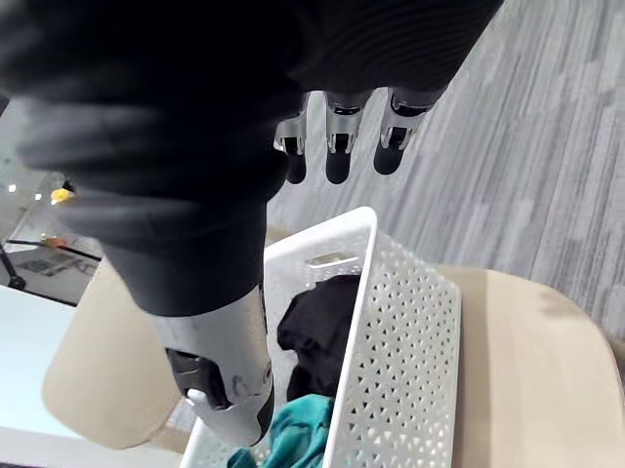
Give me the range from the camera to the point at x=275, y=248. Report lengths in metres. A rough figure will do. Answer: 0.33 m.
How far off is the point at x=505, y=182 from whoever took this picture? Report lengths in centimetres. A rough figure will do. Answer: 73 cm.
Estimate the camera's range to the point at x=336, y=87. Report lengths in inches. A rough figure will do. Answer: 3 in.
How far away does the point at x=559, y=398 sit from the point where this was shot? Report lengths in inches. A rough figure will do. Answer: 7 in.
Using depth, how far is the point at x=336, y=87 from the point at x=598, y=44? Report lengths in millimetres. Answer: 1001 mm.
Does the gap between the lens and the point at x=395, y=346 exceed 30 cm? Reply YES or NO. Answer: NO.
